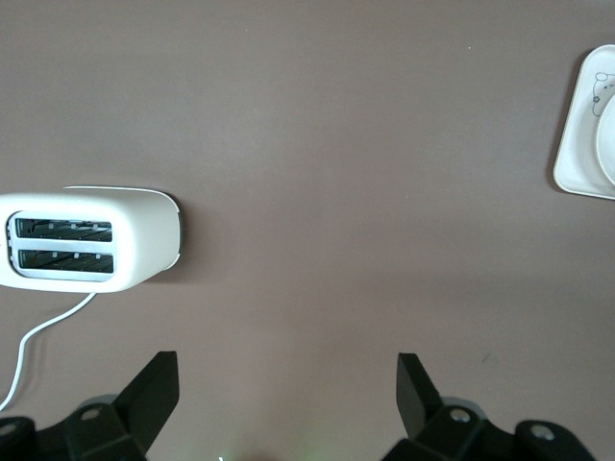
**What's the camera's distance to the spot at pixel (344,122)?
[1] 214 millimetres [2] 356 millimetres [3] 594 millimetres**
3

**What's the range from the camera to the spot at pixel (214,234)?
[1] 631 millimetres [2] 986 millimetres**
1

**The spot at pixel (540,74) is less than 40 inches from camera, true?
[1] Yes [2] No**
1

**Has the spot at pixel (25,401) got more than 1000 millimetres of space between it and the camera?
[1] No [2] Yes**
1

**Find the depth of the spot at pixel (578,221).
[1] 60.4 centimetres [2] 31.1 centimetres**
1

